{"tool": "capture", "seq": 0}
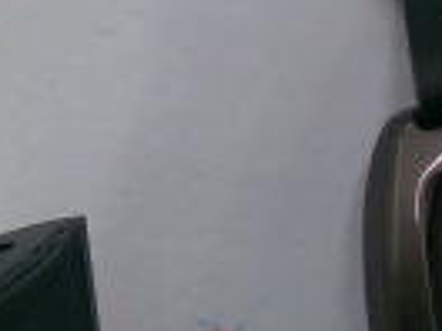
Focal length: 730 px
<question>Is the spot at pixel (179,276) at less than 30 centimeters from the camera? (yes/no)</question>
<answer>yes</answer>
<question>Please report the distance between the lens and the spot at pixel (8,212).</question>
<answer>It's 16.4 centimeters away.</answer>
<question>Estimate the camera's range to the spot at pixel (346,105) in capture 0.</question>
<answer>About 14.7 centimeters.</answer>
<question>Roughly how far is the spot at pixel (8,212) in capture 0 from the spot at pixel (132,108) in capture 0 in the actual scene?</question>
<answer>Best guess: 3.4 centimeters.</answer>
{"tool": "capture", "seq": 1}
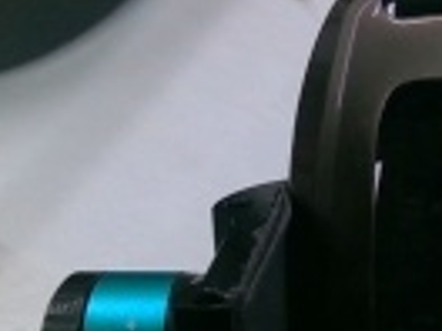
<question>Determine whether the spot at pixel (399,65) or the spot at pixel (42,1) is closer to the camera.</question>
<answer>I'd say the spot at pixel (399,65).</answer>
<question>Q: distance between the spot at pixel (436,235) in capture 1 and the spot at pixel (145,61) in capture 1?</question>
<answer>About 15.6 centimeters apart.</answer>
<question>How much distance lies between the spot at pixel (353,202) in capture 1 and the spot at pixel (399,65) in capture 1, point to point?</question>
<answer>Roughly 1.7 centimeters.</answer>
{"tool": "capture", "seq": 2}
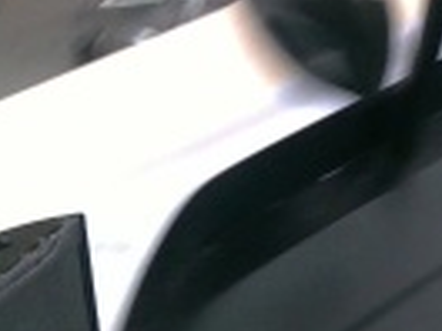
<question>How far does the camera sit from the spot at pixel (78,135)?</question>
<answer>It's roughly 32.0 centimeters from the lens.</answer>
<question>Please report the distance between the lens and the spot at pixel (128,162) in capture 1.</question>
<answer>I'd estimate 21.5 centimeters.</answer>
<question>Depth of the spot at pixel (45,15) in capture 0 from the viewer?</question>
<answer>Roughly 17.2 centimeters.</answer>
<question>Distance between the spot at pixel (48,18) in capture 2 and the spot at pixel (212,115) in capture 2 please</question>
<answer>Somewhere around 122.1 centimeters.</answer>
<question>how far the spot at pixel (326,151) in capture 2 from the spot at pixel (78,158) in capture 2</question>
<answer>Roughly 10.3 centimeters.</answer>
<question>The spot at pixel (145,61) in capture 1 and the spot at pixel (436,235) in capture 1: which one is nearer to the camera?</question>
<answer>It's the spot at pixel (436,235) in capture 1.</answer>
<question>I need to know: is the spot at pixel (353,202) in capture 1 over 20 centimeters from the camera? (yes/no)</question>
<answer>no</answer>
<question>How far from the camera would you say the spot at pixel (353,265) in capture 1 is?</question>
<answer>It's about 8.6 centimeters away.</answer>
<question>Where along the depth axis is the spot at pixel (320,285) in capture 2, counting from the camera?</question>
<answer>Approximately 24.4 centimeters.</answer>
